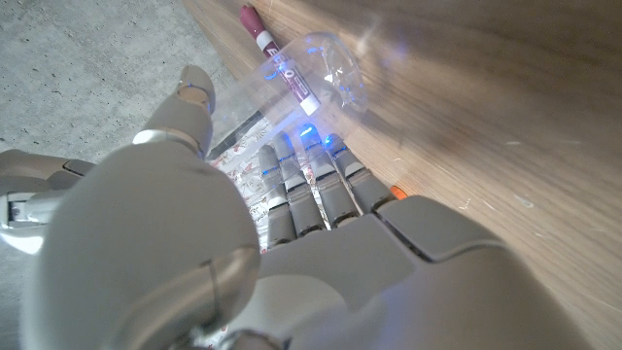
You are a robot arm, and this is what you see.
the point at <448, 23>/the bottle at <326, 72> farther from lens: The bottle at <326, 72>
depth of the point at <450, 98>: 10.5 centimetres
camera-to-point at <400, 190> distance: 22.9 centimetres
the point at <511, 96> depth (from camera): 8.3 centimetres
real distance the bottle at <326, 72> to the point at <448, 23>: 6.4 centimetres
lens-to-point at <448, 25> distance: 8.4 centimetres
distance from the point at <511, 96> to the point at <400, 190>: 15.3 centimetres
the point at <496, 29> camera distance: 7.3 centimetres
